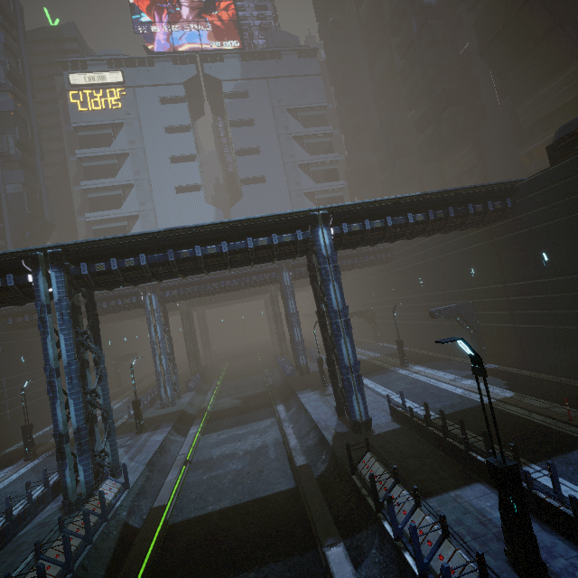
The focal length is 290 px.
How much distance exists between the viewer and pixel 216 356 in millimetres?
62500

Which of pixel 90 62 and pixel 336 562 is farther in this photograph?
pixel 90 62

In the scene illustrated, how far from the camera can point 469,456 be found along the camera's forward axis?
10594 mm

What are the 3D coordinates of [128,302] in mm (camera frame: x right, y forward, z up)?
(-15713, 28328, -1372)

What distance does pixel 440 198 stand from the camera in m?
18.2

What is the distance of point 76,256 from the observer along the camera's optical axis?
13719 mm

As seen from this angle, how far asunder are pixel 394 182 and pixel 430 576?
51.9 meters

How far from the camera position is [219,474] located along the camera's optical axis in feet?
52.5

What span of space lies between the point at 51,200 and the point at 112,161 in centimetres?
1271

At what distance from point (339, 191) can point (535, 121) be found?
34.0 meters

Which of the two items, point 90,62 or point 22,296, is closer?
point 22,296

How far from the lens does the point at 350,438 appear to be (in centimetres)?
1488

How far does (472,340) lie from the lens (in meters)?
22.6

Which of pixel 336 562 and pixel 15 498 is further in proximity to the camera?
pixel 15 498

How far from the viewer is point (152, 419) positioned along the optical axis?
2508cm

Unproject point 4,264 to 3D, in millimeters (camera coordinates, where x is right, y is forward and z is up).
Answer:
(-13033, 13219, 1136)

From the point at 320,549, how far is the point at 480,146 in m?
44.0

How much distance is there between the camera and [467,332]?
24.0 metres

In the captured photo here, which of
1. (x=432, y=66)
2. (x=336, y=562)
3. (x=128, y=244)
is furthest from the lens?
(x=432, y=66)

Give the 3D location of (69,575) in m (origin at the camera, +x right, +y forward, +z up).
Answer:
(-7.12, 9.39, -9.32)

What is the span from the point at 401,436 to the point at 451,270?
638 inches

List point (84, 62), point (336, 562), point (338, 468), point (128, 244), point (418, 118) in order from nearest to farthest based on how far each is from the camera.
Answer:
point (336, 562), point (338, 468), point (128, 244), point (418, 118), point (84, 62)

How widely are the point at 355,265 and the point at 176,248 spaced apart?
854 inches
